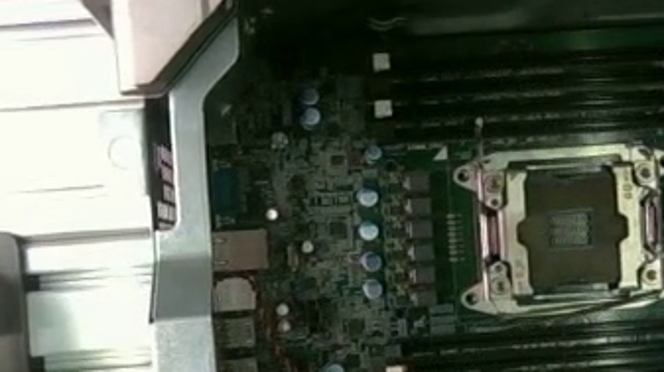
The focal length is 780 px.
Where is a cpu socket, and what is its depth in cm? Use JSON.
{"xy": [566, 215], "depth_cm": 35.0}
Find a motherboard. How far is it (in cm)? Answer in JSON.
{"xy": [544, 280], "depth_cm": 35.1}
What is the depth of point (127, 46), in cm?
20.5
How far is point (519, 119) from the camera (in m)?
0.349
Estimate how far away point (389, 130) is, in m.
0.347
